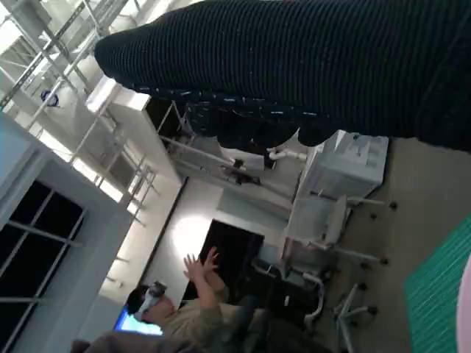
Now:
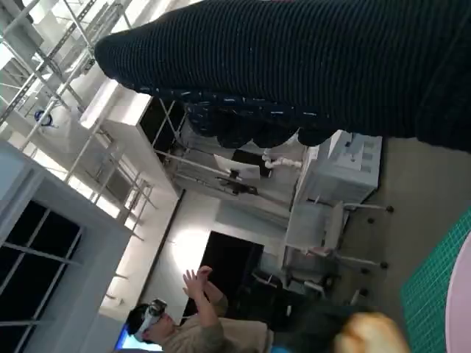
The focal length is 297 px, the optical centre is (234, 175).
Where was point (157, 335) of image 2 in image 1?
[156, 316]
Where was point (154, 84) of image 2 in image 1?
on the gripper
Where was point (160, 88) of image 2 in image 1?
on the gripper
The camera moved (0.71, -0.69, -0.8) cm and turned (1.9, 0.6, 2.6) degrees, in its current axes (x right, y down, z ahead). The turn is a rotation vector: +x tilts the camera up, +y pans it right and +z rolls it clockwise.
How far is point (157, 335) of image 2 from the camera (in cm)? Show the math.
Same point in image 1: (156, 316)
Lens distortion: small
Without the rotation = (156, 316) rotated by (-1.9, -0.6, -2.6) degrees = (158, 332)
Disparity in y = 332 − 335 = -3 px, too small to triangulate
Depth ≈ 134.4 cm
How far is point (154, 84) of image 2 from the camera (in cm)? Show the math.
Same point in image 1: it moves with the camera, so can't triangulate
Depth ≈ 9.4 cm
